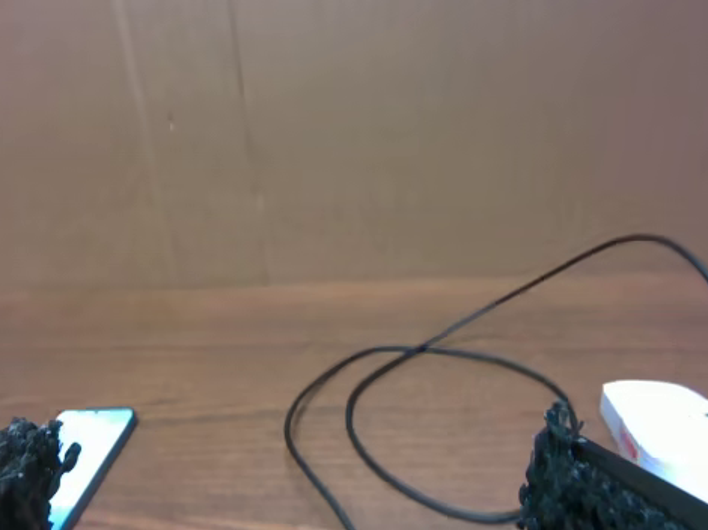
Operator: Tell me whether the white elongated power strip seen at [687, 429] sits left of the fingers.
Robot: no
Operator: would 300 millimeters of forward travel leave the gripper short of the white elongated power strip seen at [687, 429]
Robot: no
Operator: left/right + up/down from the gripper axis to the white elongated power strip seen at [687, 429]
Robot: 214 millimeters right, then 120 millimeters down
